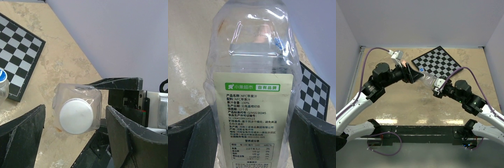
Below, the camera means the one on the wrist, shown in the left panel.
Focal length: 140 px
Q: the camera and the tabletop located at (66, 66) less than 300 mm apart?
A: no
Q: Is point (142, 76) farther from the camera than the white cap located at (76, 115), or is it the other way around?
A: point (142, 76)
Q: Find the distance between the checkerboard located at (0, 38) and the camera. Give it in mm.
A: 479
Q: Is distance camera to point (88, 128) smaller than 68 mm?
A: no
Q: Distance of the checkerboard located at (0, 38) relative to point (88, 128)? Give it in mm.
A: 492
